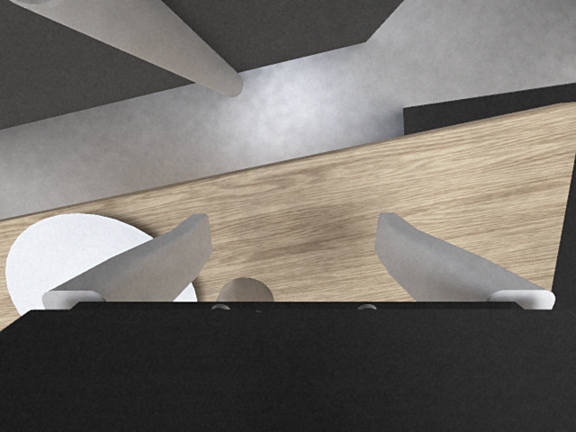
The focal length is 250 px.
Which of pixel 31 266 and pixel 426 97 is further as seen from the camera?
pixel 426 97

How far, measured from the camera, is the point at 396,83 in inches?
36.93

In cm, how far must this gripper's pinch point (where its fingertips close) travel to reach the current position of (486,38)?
120.9

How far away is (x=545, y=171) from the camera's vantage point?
0.28 m

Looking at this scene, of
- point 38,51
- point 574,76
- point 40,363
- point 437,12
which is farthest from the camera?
point 574,76

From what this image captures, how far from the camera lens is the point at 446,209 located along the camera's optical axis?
0.991 ft

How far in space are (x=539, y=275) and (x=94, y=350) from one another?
46.8cm

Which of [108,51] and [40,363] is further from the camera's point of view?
[108,51]

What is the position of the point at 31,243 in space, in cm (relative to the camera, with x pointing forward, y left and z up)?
(30.5, 31.0, -3.3)

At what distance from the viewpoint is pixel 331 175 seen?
290mm

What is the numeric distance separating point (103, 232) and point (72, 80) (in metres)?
0.59

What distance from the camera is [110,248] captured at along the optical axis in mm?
321

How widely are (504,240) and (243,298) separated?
33.1 centimetres

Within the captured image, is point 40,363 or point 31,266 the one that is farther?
point 31,266

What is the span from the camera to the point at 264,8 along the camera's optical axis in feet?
1.58

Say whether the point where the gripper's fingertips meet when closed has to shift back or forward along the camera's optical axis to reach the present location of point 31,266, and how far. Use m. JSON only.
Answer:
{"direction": "forward", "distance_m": 0.192}

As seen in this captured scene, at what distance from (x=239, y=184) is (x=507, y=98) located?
57.1 centimetres

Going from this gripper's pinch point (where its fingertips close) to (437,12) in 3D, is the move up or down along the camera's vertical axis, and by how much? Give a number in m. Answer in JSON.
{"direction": "up", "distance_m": 0.707}

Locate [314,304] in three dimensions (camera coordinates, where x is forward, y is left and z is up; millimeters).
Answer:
(62, -7, -22)

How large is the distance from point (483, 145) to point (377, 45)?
0.82m

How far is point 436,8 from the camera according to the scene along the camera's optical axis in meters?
0.86

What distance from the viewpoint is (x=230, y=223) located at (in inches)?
12.28

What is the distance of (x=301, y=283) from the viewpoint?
13.40 inches

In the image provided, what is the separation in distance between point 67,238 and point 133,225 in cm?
8.1

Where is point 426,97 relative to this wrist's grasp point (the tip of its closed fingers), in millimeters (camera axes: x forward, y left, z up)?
(825, -521, 457)

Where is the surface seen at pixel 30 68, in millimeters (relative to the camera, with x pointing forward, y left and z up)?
(521, 533, 304)

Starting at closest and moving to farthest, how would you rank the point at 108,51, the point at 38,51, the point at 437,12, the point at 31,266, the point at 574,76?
the point at 31,266
the point at 38,51
the point at 108,51
the point at 437,12
the point at 574,76
